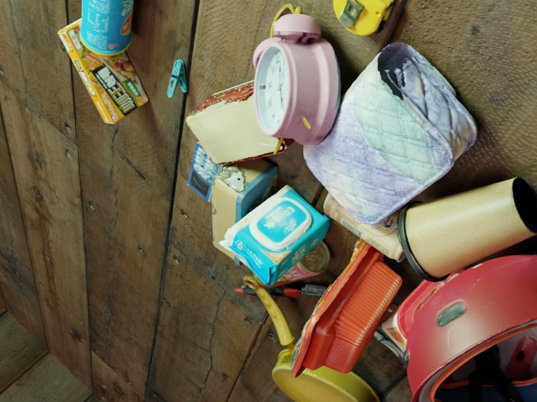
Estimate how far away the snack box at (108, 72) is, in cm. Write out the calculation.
Edge pixels: (78, 18), (128, 113)
True size ≈ 16.0 cm
Apparent size = √((128 − 78)² + (113 − 18)²) = 107 px
Focal length ≈ 710 px
Depth = focal length × true size ÷ apparent size = 710 × 16.0 ÷ 107 = 106.2 cm
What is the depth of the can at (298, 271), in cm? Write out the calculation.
Edge pixels: (266, 287), (325, 242)
True size ≈ 11.2 cm
Apparent size = √((325 − 266)² + (287 − 242)²) = 74 px
Depth = focal length × true size ÷ apparent size = 710 × 11.2 ÷ 74 = 107.5 cm
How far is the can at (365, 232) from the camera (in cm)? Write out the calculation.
Edge pixels: (322, 199), (404, 255)
True size ≈ 12.2 cm
Apparent size = √((404 − 322)² + (255 − 199)²) = 99 px
Depth = focal length × true size ÷ apparent size = 710 × 12.2 ÷ 99 = 87.5 cm
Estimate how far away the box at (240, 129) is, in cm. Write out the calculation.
Edge pixels: (217, 92), (261, 157)
True size ≈ 10.2 cm
Apparent size = √((261 − 217)² + (157 − 92)²) = 78 px
Depth = focal length × true size ÷ apparent size = 710 × 10.2 ÷ 78 = 92.8 cm
